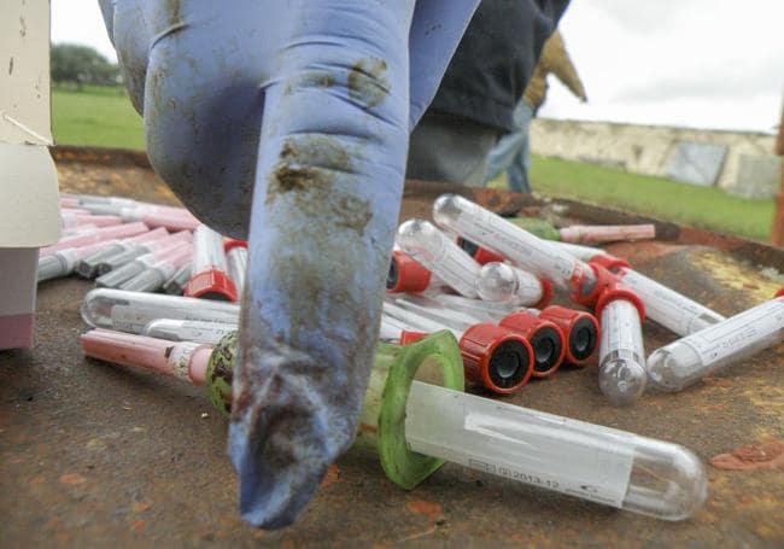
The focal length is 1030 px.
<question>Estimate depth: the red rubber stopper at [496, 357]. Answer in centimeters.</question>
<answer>25.8</answer>
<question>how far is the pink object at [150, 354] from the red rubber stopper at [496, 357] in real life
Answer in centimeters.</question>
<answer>8.5</answer>
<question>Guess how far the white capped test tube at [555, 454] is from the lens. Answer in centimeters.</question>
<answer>21.5</answer>
